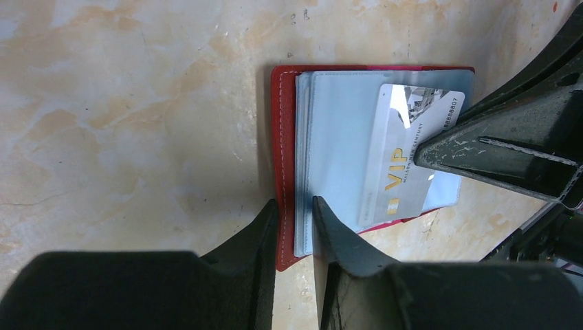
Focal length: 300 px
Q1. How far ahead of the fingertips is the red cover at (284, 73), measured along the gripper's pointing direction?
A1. Around 3.2 centimetres forward.

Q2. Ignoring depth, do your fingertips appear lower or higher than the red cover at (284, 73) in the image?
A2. In the image, the fingertips appear lower than the red cover at (284, 73).

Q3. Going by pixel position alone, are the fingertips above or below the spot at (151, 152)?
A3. In the image, the fingertips are below the spot at (151, 152).

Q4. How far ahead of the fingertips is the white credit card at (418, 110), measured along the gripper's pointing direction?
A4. Around 5.5 centimetres forward.

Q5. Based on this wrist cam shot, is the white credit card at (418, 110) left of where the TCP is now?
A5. no

